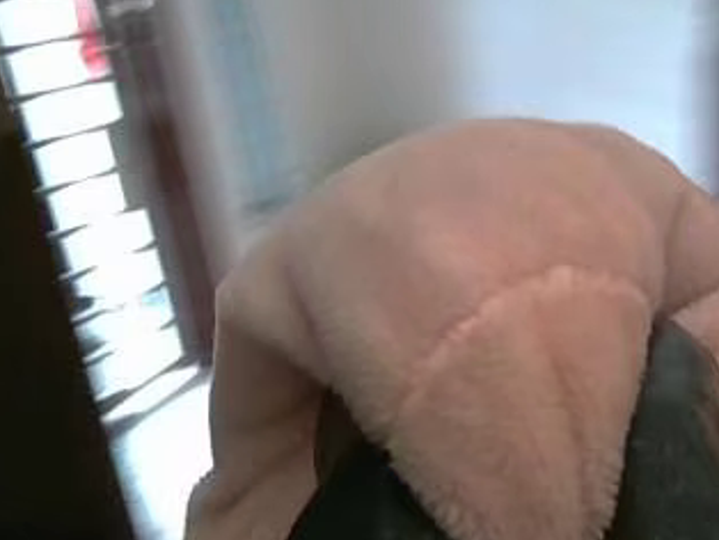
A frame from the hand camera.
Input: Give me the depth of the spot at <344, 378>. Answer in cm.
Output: roughly 6.7 cm
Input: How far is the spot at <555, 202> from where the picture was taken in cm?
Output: roughly 7.3 cm
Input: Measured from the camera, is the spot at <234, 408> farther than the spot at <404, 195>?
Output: yes
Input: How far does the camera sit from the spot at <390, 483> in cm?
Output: roughly 6.0 cm
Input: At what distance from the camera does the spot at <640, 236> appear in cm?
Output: roughly 7.6 cm
